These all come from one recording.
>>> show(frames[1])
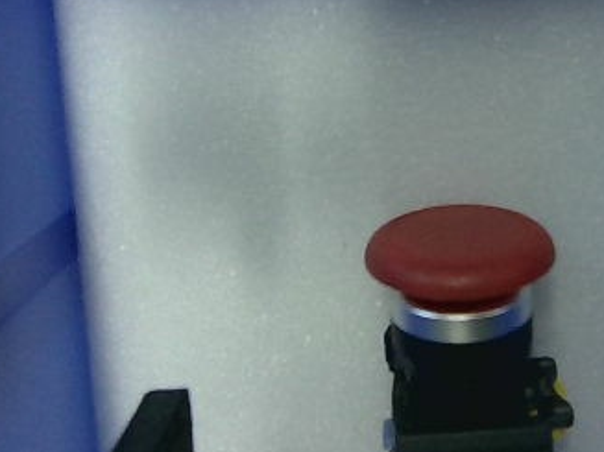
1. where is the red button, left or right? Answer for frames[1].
right
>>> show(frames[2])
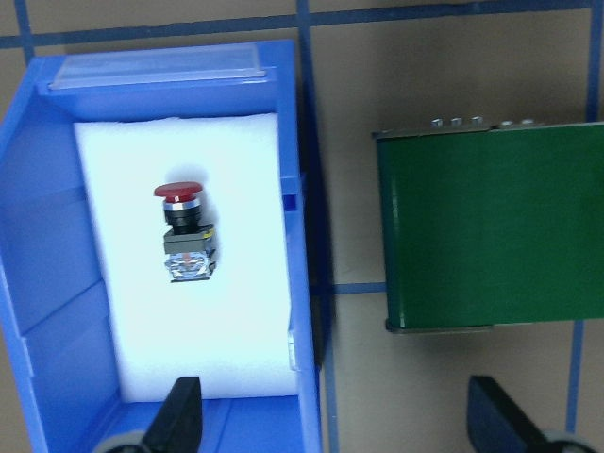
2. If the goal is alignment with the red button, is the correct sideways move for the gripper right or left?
left
